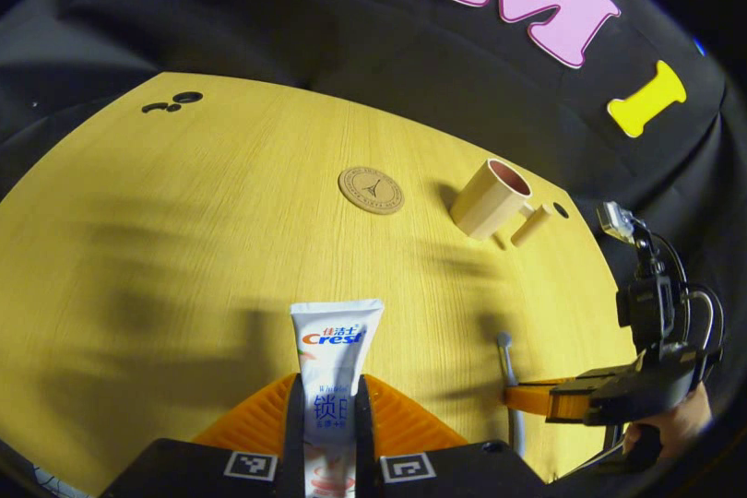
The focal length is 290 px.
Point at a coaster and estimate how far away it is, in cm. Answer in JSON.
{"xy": [371, 189], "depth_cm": 37.2}
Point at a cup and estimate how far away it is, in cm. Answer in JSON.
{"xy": [493, 198], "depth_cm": 32.4}
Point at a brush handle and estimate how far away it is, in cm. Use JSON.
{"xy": [506, 363], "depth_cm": 26.6}
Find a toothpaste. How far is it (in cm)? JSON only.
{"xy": [335, 363], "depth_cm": 12.9}
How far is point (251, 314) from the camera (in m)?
0.23
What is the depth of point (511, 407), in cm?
22.4
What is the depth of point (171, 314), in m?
0.21
